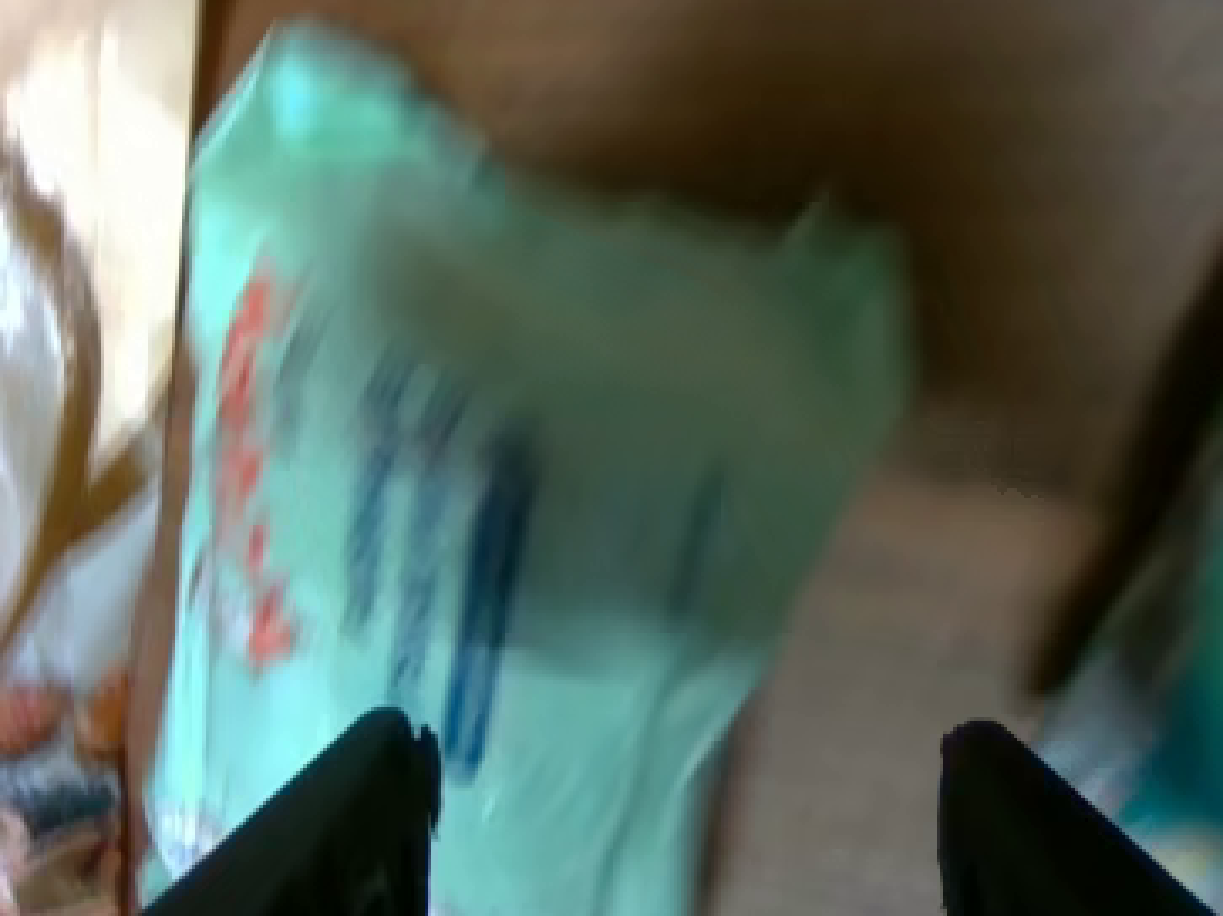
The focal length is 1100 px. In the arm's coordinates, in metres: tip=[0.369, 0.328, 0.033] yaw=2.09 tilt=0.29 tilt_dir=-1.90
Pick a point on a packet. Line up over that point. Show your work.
Packet: pixel (554, 395)
Going straight down, the gripper lands at: (775, 591)
Error right in the image ≈ -0.017 m
Error up in the image ≈ 0.031 m
Image right, in the arm's axes = (cos(yaw), sin(yaw)) = (cos(2.09), sin(2.09)) = (-0.496, 0.868)
Image up, in the arm's axes = (-sin(yaw), cos(yaw)) = (-0.868, -0.496)
Move = error right * image right + error up * image up = -0.017 * (-0.496, 0.868) + 0.031 * (-0.868, -0.496) = (-0.018, -0.030) m
Goal = tip + move = (0.369, 0.328) + (-0.018, -0.030) = (0.351, 0.298) m
Distance to move = sqrt((-0.018)^2 + (-0.030)^2) = 0.035 m
Lined up already (within 0.02 m)? 0.035 >= 0.02, so no
